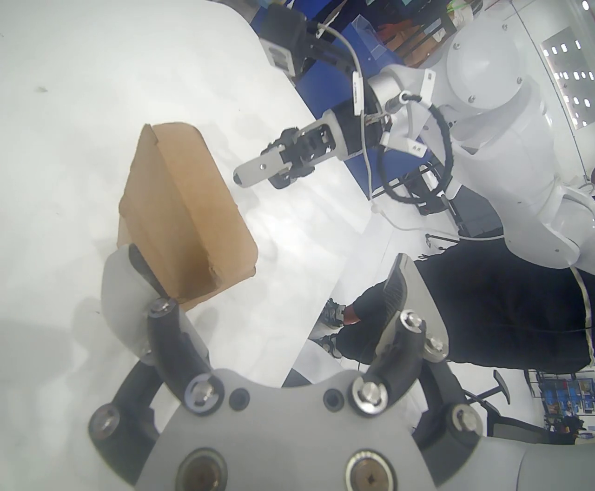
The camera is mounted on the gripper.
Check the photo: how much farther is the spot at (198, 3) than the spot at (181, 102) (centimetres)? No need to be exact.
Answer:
Approximately 9 cm.
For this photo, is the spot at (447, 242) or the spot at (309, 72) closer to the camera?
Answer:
The spot at (309, 72).
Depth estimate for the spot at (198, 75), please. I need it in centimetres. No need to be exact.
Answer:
Approximately 34 cm.
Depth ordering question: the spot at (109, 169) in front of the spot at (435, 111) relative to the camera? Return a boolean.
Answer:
False
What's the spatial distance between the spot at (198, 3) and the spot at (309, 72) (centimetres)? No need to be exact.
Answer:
Approximately 33 cm.
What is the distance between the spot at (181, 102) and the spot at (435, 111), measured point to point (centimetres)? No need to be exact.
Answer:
Approximately 32 cm.
